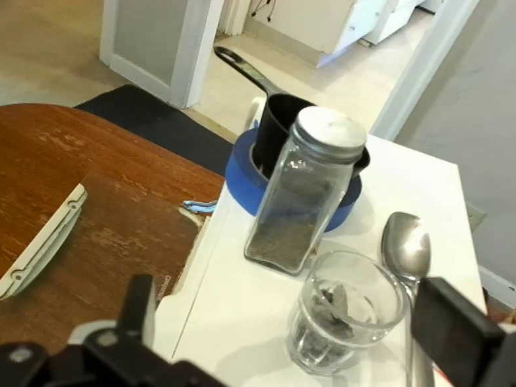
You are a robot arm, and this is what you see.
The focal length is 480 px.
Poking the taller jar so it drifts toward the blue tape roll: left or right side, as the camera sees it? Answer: Right
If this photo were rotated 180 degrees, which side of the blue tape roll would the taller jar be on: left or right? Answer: Left
